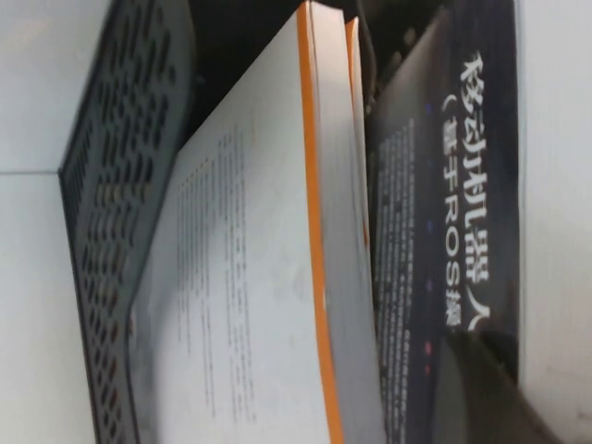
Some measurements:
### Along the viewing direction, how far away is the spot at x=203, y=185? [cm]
32.7

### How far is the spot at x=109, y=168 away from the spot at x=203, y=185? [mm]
61

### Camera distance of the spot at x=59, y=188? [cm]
46.4

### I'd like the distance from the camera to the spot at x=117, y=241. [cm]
33.4

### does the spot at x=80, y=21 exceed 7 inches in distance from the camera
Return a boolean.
True

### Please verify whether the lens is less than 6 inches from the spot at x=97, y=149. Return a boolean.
False

